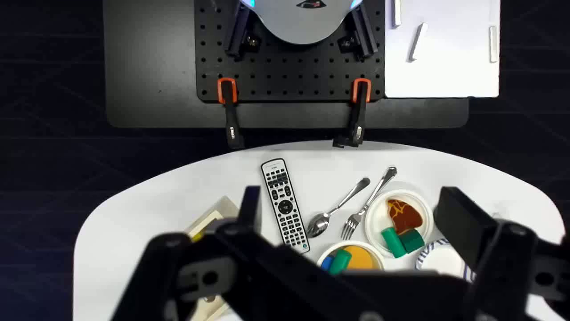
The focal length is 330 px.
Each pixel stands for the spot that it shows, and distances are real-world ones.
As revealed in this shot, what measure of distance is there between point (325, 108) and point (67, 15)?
1.375m

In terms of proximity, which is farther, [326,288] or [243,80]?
[243,80]

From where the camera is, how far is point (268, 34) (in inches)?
21.27

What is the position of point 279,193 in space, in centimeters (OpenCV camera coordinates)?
(-1.6, 6.3, 66.6)

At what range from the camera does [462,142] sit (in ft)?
4.845

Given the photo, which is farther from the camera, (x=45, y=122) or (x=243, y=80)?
(x=45, y=122)

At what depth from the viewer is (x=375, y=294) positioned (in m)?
0.086

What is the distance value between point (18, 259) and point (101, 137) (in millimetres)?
648

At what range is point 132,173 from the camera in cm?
143.5

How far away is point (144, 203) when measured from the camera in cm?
66.5

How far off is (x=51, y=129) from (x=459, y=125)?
155.2 cm

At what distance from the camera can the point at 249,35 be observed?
53.1 cm

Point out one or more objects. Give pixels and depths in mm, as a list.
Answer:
- counter (133, 222): 666 mm

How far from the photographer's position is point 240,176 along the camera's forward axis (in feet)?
2.222

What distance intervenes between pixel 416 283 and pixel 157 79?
55.8cm

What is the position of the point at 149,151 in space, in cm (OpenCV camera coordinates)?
(-60.4, -4.7, 143.4)

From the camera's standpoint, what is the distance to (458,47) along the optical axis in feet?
1.827

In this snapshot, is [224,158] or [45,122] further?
[45,122]
